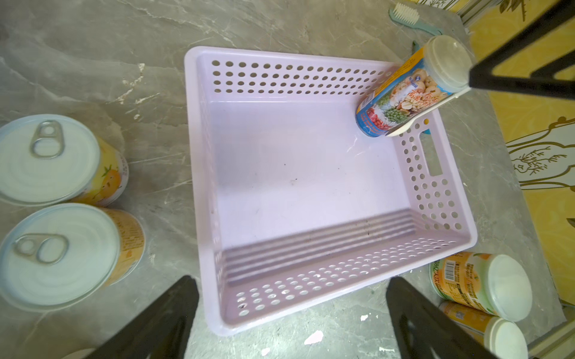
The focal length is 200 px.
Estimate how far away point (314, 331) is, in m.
0.26
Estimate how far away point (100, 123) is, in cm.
23.9
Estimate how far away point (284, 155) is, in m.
0.30
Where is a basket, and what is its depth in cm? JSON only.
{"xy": [326, 208], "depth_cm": 30.0}
